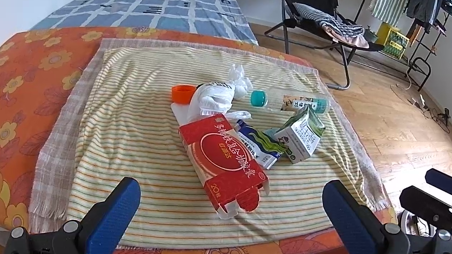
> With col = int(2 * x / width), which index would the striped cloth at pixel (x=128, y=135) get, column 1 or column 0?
column 0
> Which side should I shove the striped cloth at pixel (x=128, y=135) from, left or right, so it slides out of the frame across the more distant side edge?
left
